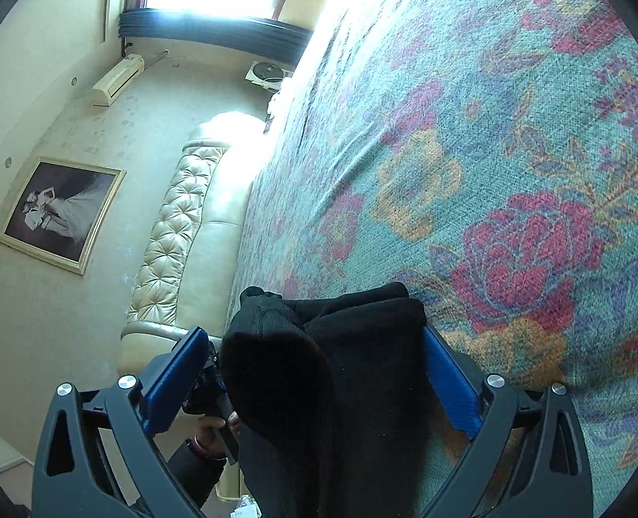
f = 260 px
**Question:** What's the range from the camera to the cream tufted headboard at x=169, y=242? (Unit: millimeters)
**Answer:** It's roughly 1308mm from the lens.

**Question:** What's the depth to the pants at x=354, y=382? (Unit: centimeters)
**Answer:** 10.5cm from the camera.

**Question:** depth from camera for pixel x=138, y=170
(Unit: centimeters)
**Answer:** Roughly 161.5cm from the viewpoint.

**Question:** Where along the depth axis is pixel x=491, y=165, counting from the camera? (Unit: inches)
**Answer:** 3.6in, roughly.

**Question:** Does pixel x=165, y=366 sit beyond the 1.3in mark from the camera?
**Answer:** yes

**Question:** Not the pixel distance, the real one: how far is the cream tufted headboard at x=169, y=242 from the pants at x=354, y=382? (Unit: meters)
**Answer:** I'd say 1.494m.

